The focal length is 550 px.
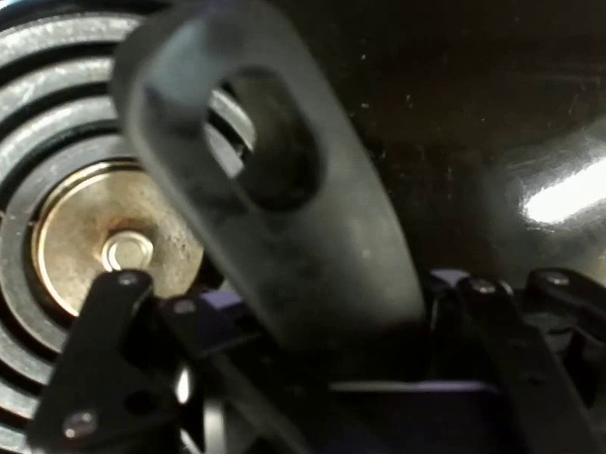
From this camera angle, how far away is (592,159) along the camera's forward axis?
0.938 ft

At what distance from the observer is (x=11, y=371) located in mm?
169

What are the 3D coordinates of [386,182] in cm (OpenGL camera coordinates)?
(3.4, 1.8, -23.2)

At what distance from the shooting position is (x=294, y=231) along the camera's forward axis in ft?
0.37

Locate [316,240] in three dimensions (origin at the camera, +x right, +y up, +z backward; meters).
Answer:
(0.003, -0.003, -0.115)

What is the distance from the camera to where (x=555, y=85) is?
26.4cm

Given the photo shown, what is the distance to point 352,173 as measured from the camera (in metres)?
0.12

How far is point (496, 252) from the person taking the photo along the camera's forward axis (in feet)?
0.89

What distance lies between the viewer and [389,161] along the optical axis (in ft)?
0.76

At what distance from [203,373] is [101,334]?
2.2 cm

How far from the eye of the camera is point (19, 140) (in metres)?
0.15

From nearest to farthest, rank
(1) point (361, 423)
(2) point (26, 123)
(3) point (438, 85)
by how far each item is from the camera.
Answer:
(1) point (361, 423), (2) point (26, 123), (3) point (438, 85)

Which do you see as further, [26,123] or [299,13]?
[299,13]

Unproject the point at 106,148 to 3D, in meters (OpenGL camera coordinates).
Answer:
(-0.061, 0.025, -0.166)

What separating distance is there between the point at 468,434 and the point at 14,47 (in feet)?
0.48

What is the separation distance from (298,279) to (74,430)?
51 mm

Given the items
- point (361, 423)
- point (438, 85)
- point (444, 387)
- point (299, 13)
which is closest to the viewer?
point (361, 423)

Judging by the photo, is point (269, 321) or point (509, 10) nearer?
point (269, 321)

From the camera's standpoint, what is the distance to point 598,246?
0.993 ft

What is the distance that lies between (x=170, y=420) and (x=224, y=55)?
0.07 m

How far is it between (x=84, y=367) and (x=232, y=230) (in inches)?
1.45

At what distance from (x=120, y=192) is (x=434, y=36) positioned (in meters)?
0.14

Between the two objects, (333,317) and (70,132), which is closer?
(333,317)
